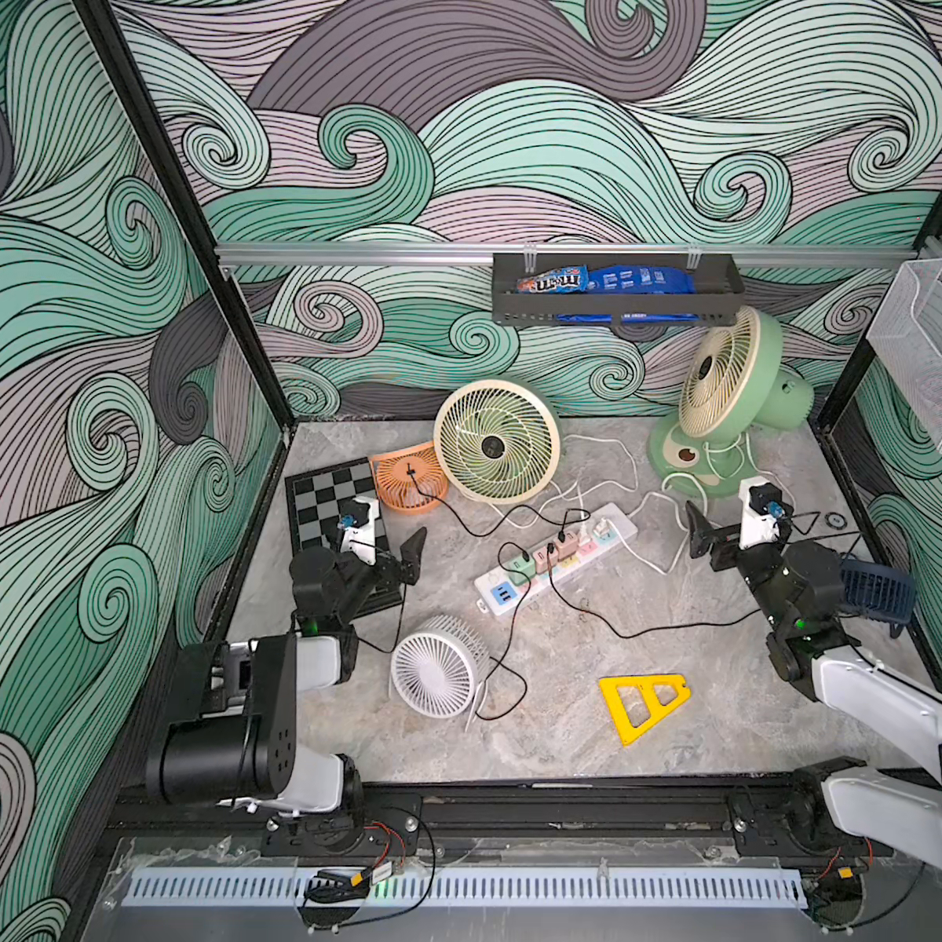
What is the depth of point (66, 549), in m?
0.691
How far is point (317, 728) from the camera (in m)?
0.832
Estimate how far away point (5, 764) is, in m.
0.612
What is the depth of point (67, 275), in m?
0.699
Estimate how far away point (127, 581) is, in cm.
79.6
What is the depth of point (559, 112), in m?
0.821
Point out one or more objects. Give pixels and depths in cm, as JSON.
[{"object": "white perforated cable duct", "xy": [142, 886], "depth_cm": 71.2}, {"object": "yellow triangle ruler", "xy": [657, 712], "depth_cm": 83.5}, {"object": "cream green round fan", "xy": [498, 442], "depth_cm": 100.3}, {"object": "blue candy packet", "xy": [617, 278], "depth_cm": 93.4}, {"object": "green pedestal desk fan", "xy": [734, 379], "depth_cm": 88.5}, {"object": "white round desk fan", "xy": [436, 672], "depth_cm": 78.7}]
